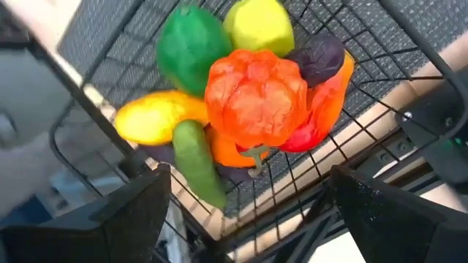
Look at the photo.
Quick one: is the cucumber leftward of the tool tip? Yes.
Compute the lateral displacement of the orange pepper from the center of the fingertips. Right 5 mm.
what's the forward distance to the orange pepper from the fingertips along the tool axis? 66 mm.
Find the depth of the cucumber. 229 mm.
